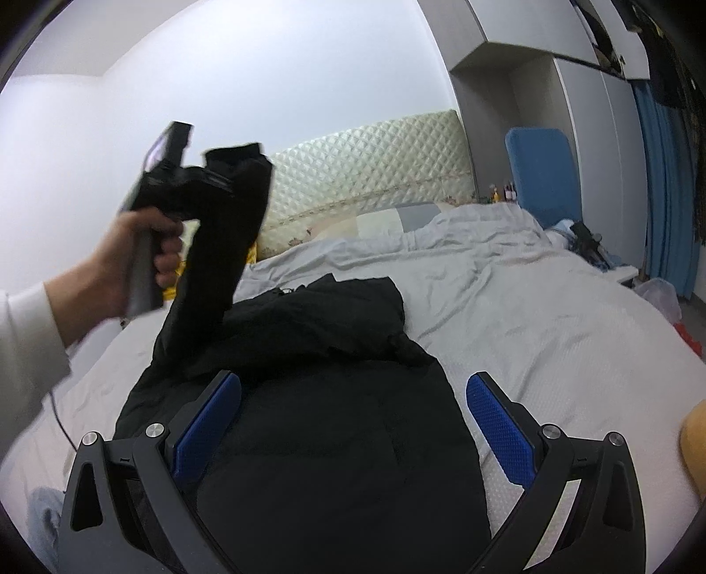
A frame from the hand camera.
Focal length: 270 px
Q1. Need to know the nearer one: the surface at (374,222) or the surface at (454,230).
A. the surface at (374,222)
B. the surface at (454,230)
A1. B.

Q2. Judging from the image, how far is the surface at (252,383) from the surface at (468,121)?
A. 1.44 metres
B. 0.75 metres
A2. A.

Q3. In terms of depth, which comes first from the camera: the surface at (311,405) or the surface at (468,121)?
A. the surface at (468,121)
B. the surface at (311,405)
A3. B.

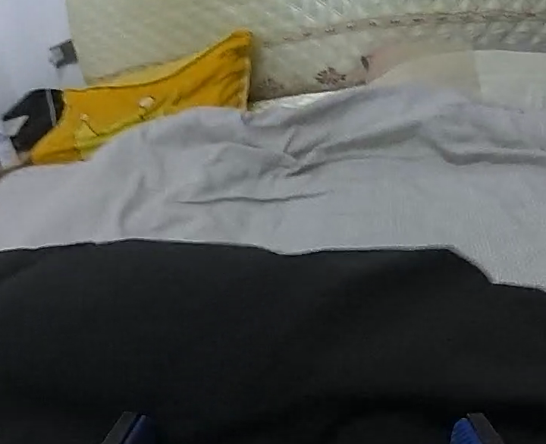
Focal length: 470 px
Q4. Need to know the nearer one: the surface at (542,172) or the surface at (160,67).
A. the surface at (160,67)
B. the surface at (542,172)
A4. B.

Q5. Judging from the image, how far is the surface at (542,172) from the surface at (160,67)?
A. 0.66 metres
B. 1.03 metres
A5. B.

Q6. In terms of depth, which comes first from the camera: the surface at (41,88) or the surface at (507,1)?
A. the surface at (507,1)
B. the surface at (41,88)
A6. A.

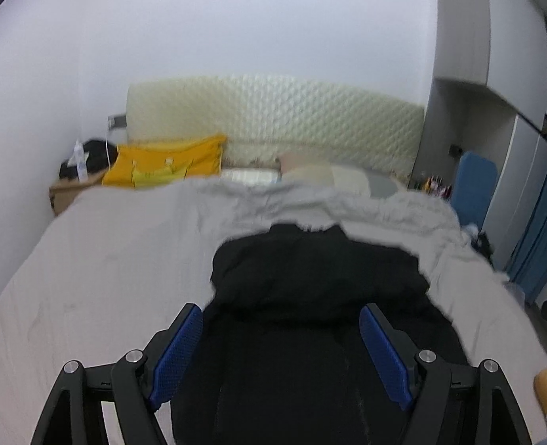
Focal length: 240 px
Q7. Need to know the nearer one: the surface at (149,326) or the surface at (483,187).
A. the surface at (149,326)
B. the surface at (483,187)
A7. A.

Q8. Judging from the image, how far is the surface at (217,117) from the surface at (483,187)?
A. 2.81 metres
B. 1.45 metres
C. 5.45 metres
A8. B.

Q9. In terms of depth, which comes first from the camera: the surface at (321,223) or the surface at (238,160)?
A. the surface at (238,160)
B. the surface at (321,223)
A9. B.

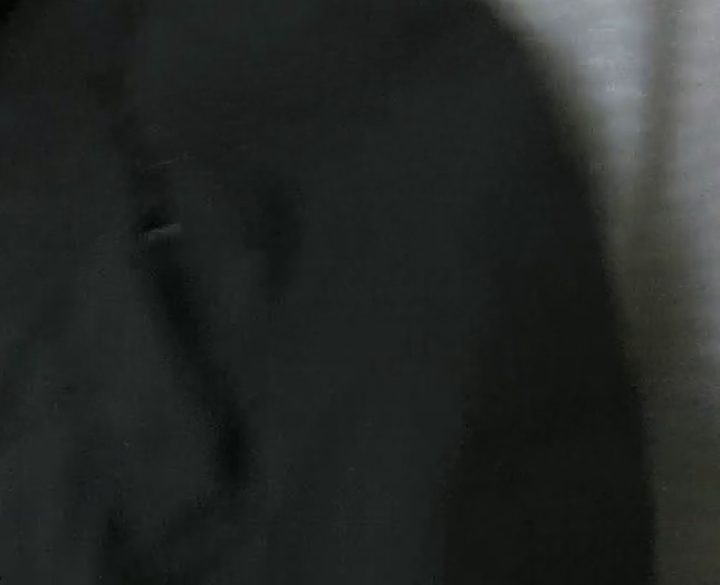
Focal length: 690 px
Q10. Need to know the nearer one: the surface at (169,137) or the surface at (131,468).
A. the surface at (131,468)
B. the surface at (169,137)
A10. A.

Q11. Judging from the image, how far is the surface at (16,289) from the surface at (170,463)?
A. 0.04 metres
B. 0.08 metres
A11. B.

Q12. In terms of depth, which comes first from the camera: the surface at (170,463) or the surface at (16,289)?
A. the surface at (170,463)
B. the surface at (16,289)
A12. A.

